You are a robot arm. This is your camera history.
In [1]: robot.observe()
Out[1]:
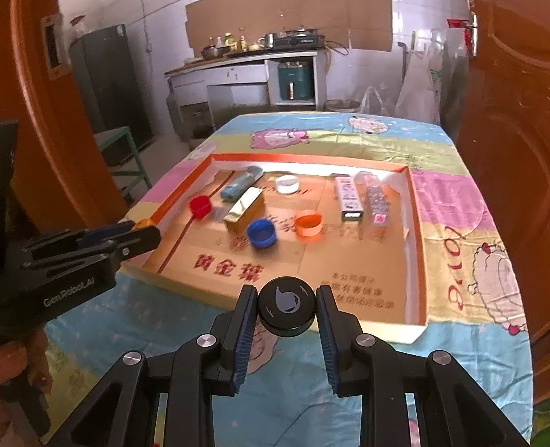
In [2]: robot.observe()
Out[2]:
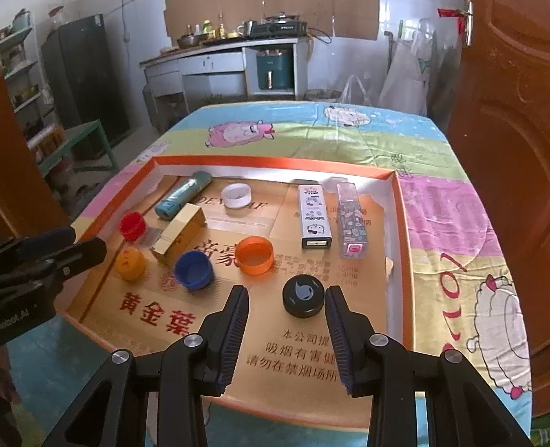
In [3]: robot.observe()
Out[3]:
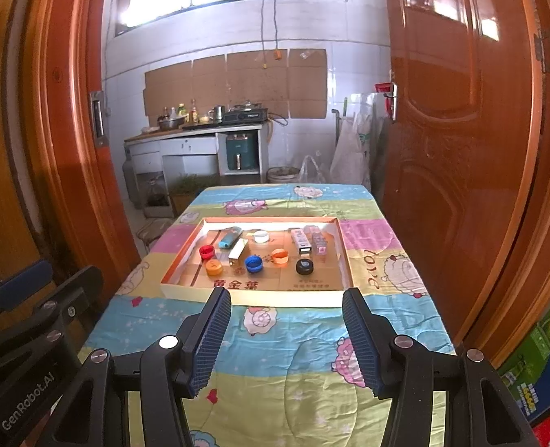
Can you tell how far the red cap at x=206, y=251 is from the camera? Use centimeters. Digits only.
47.3
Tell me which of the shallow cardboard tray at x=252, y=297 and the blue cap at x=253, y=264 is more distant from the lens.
blue cap
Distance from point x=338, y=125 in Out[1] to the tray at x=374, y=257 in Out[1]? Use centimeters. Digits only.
36.6
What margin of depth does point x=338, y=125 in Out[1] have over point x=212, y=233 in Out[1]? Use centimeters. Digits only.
21.6
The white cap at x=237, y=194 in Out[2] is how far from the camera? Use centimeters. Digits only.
25.8
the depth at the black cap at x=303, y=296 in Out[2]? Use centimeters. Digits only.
16.4
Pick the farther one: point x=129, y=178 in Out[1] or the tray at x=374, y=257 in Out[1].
point x=129, y=178 in Out[1]
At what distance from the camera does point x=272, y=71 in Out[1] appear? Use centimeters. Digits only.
149.3
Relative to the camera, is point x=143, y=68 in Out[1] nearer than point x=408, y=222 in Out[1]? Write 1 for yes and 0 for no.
0
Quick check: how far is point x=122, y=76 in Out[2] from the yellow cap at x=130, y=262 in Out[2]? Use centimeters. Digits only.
284.8
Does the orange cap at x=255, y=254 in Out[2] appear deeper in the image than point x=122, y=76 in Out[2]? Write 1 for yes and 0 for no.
0
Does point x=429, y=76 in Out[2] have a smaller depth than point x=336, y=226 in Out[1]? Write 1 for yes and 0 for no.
0
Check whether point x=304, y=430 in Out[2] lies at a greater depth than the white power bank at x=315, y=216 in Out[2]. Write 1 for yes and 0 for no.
0
